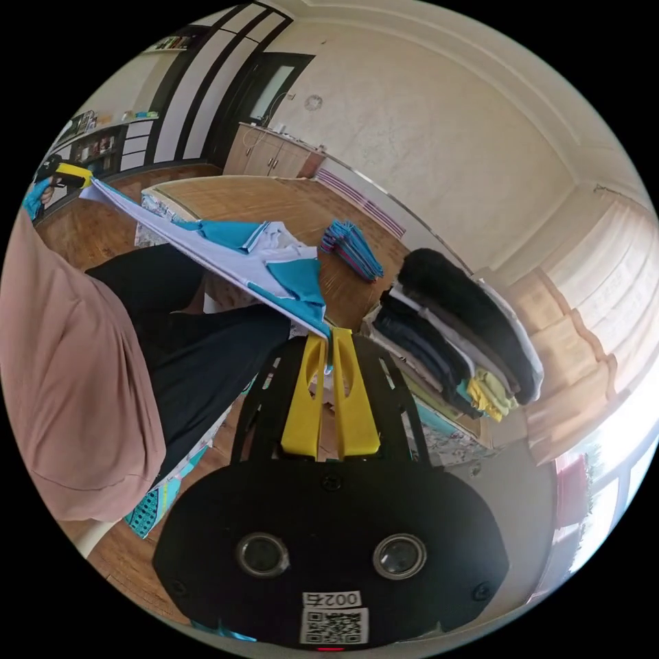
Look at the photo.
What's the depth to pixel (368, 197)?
It's about 2.19 m away.
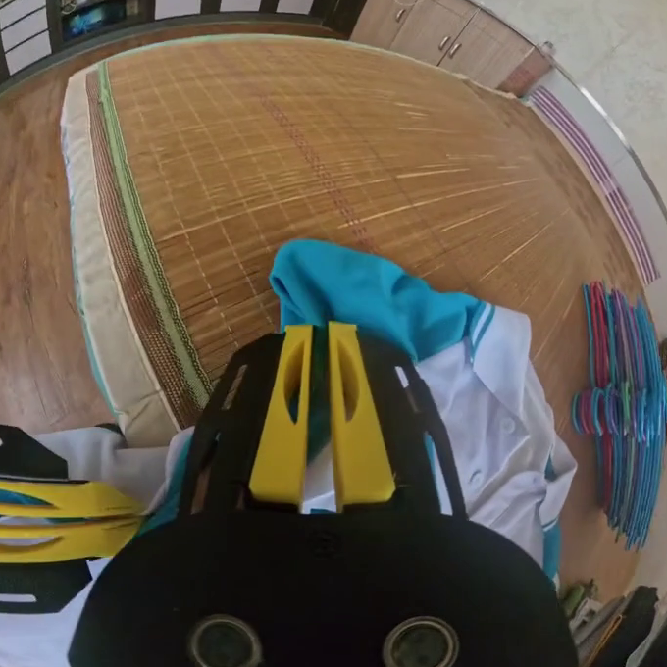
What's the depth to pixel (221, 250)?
It's about 0.22 m away.
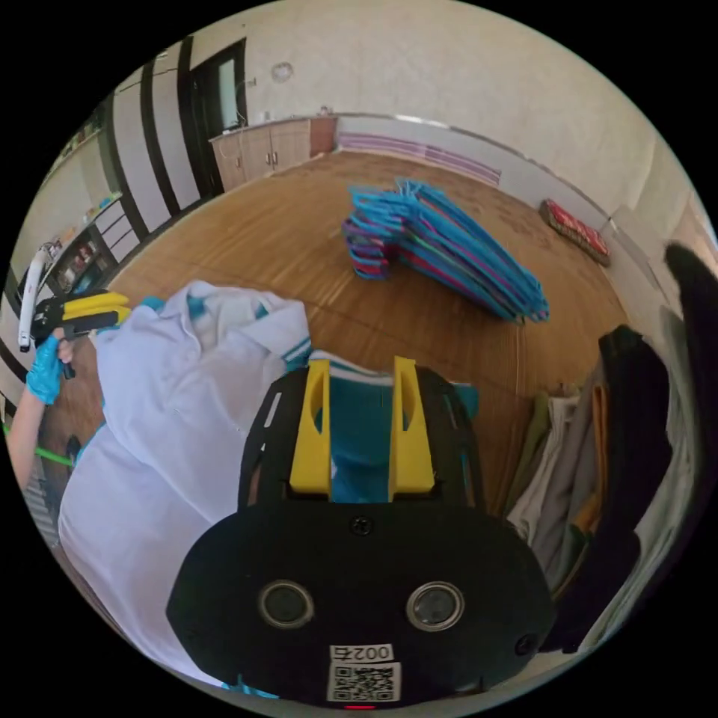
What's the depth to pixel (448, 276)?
It's about 0.39 m away.
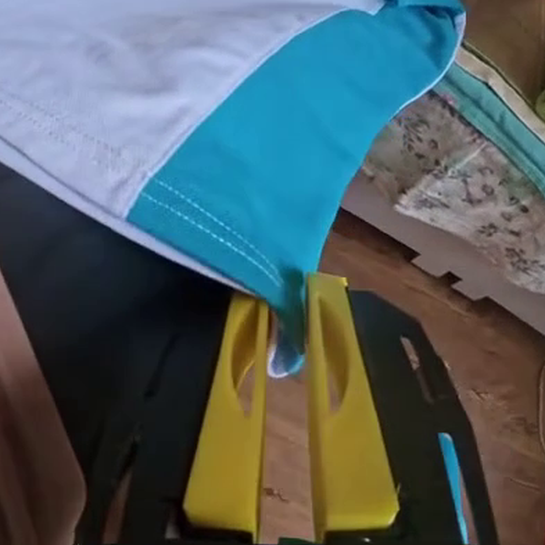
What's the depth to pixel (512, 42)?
It's about 0.50 m away.
